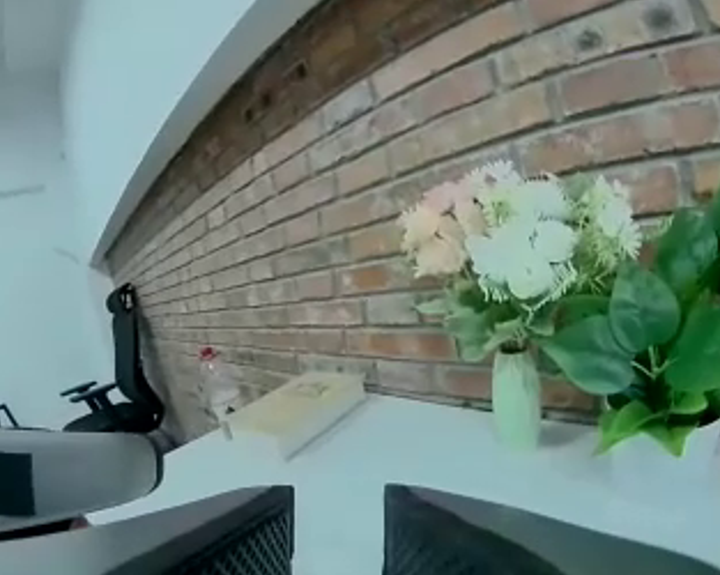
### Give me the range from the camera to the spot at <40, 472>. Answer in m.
0.063 meters.

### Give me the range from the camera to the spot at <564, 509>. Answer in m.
0.260 meters.

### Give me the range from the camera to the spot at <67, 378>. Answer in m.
2.049 meters.

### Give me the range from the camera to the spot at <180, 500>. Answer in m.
0.382 meters.

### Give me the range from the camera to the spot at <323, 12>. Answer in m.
0.529 meters.

